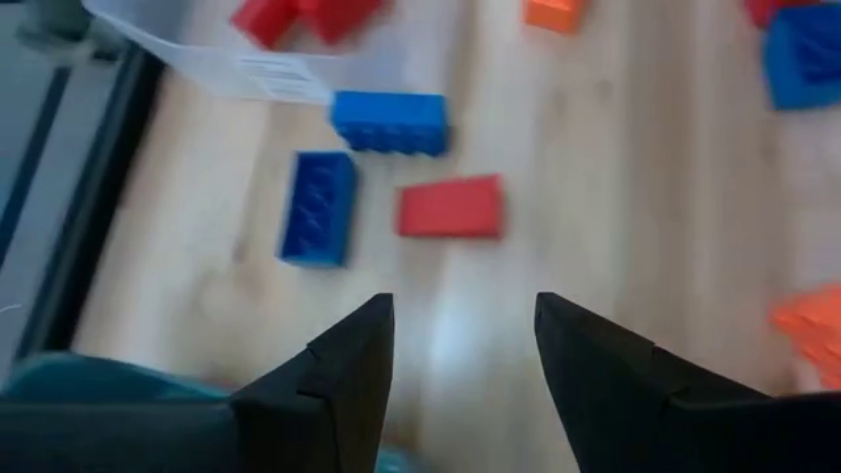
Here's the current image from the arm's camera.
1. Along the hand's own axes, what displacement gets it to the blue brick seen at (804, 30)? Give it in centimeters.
18.4 to the right, 8.3 up and 14.5 forward
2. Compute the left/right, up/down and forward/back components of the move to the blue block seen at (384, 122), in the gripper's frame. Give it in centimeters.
3.3 to the left, 3.7 up and 14.3 forward
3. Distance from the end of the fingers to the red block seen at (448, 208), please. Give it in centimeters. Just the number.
12.7
